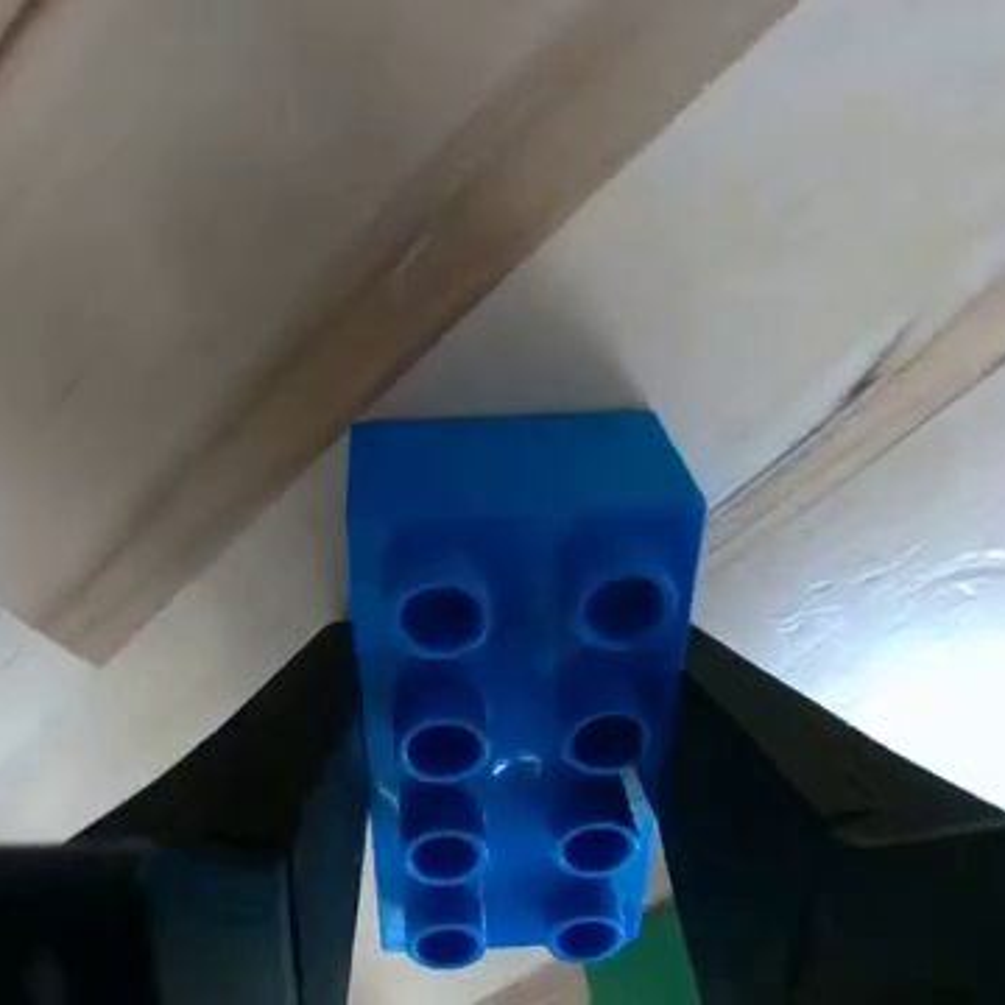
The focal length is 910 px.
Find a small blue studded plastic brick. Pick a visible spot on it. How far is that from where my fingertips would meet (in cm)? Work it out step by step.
Where the fingertips would meet: pixel (502, 658), depth ≈ 10.9 cm
Small blue studded plastic brick: pixel (523, 685), depth ≈ 8.2 cm
Ahead = object depth − fingertip depth = 8.2 − 10.9 = -2.7 cm
Right of the fingertips ≈ -0.1 cm
Down from the fingertips ≈ -0.2 cm
Distance = √(ahead² + right² + down²) = √((-2.7)² + (-0.1)² + (-0.2)²) = 2.7 cm
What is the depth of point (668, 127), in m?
0.072
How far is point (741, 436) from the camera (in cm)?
8.7
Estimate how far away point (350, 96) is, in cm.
7.0
